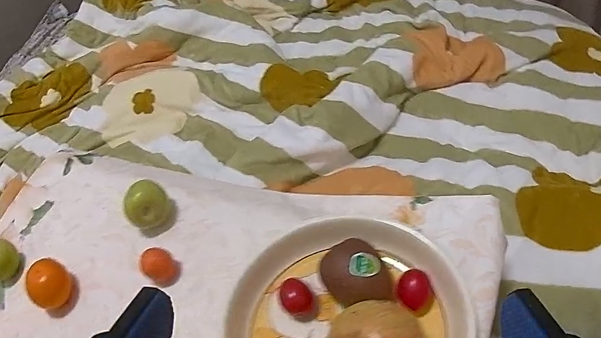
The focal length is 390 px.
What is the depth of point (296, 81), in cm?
77.3
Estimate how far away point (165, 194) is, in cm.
39.4
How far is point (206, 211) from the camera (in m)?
0.410
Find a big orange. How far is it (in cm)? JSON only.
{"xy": [48, 281], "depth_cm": 32.4}
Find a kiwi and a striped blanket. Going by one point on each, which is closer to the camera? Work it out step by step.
Kiwi: pixel (352, 269), depth ≈ 29.6 cm
Striped blanket: pixel (313, 76), depth ≈ 80.5 cm
Compare the depths: 29.6 < 80.5
Closer: kiwi
